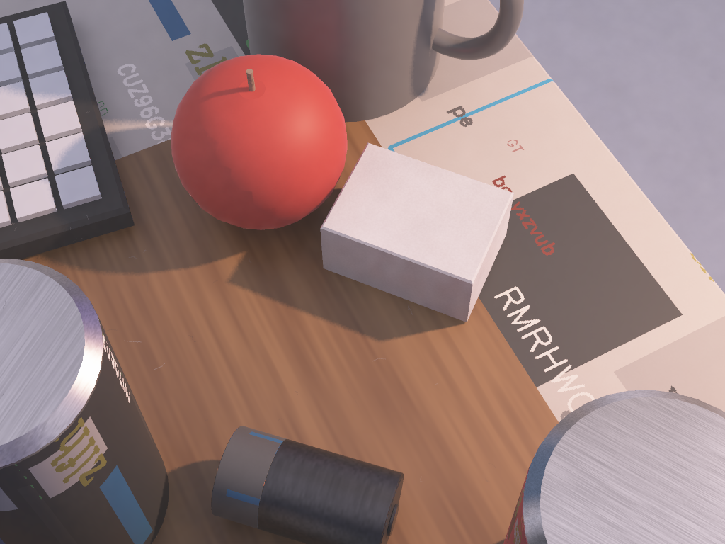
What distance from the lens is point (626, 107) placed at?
5.348 ft

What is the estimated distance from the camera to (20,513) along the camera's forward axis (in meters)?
0.31

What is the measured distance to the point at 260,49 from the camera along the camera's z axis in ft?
1.57

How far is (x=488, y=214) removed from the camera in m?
0.43

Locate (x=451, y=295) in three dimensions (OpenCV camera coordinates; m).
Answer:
(0.035, 0.009, 0.424)

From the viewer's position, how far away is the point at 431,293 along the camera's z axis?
430 millimetres

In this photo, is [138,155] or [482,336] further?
[138,155]

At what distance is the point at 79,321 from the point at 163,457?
4.82 inches

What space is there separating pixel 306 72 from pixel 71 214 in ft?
0.38

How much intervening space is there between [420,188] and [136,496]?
0.541 feet

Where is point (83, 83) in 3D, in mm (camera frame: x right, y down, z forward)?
(-125, -85, 487)

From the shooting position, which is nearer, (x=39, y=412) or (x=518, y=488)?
(x=39, y=412)

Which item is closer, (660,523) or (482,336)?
(660,523)

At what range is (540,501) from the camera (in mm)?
285

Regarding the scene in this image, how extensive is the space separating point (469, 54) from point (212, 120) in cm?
12.8

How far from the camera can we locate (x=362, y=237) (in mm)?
422

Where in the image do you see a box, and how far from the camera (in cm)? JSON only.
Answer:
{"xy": [415, 231], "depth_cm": 42.3}

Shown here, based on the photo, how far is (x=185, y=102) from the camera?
16.81 inches
